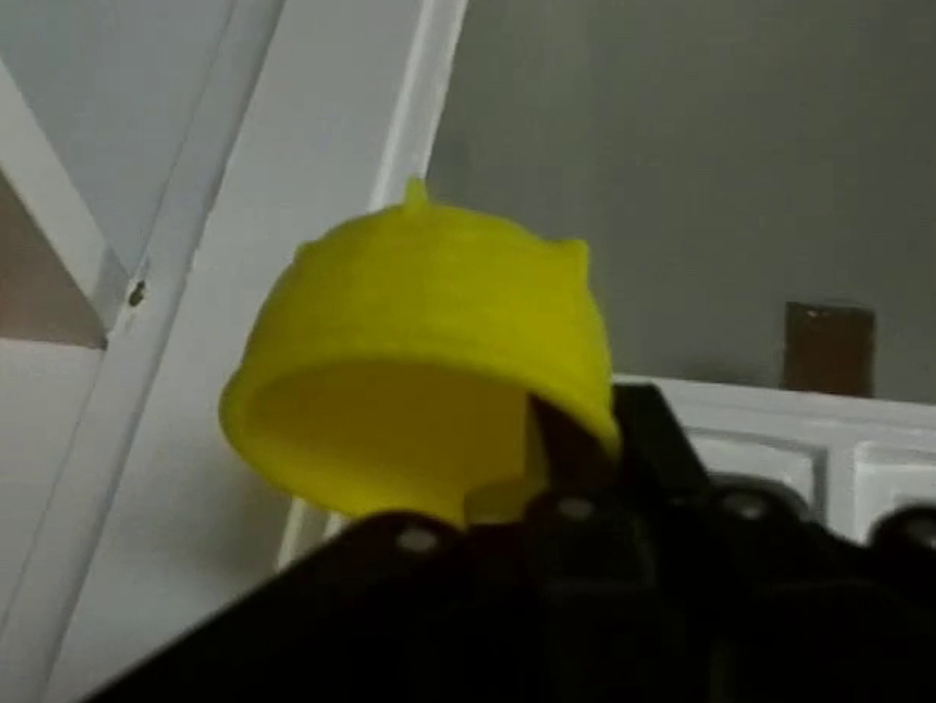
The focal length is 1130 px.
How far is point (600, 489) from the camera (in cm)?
13.6
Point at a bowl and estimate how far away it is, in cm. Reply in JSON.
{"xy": [421, 285], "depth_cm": 14.4}
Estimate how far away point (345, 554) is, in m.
0.12
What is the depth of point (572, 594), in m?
0.10
